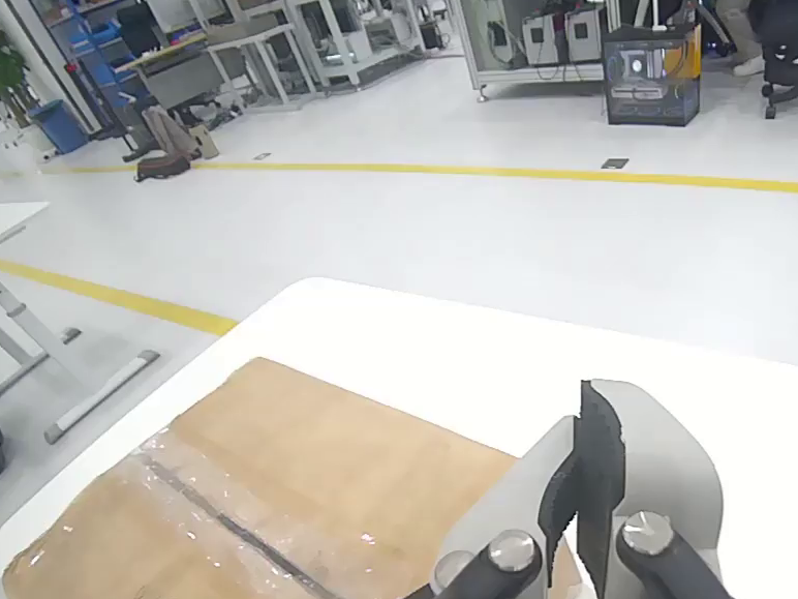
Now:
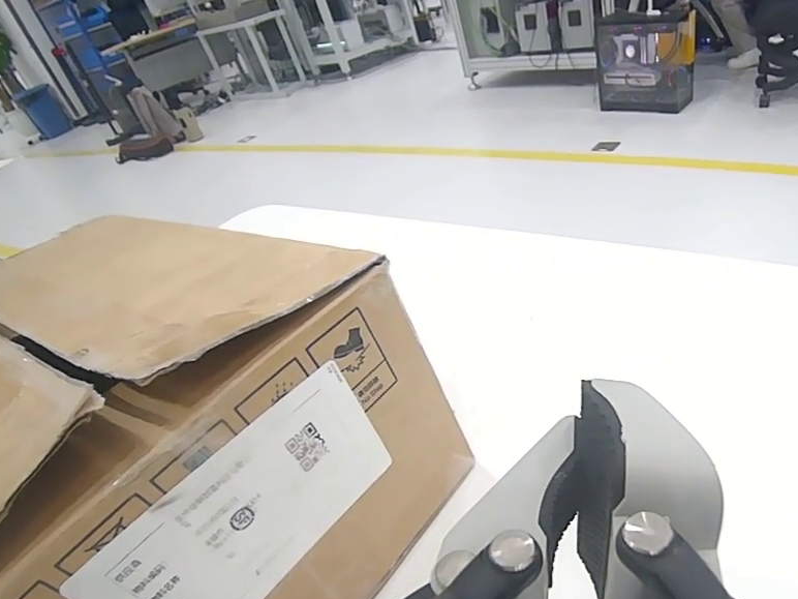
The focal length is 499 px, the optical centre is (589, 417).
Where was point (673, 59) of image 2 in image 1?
[679, 73]
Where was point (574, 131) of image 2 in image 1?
[582, 147]
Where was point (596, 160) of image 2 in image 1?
[605, 179]
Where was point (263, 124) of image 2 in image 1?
[276, 140]
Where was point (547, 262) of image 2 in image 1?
[574, 353]
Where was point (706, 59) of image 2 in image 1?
[712, 65]
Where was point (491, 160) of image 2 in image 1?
[503, 179]
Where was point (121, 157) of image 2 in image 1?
[139, 175]
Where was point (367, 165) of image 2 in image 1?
[382, 184]
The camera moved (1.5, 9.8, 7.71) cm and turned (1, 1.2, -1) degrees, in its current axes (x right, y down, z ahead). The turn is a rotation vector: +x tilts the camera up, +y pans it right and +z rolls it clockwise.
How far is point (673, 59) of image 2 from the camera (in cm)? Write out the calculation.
Same point in image 1: (679, 73)
Lens distortion: too large to triangulate
Depth by eye ≈ 242.4 cm
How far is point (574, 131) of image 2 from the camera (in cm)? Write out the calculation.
Same point in image 1: (582, 147)
Lens distortion: small
Without the rotation = (582, 147) rotated by (-1, -1.2, 1) degrees = (576, 158)
Parallax in y = 158 − 131 = 27 px
Pixels from centre = 158 − 417 = -259 px
Depth = (focal length × move down − pixels from centre × move ahead) ÷ parallax = (499 × 9.8 − (-259) × 7.71) ÷ 27 = (4890.2 − (-1996.89)) ÷ 27 = 6887.09 ÷ 27 = 255.1 cm
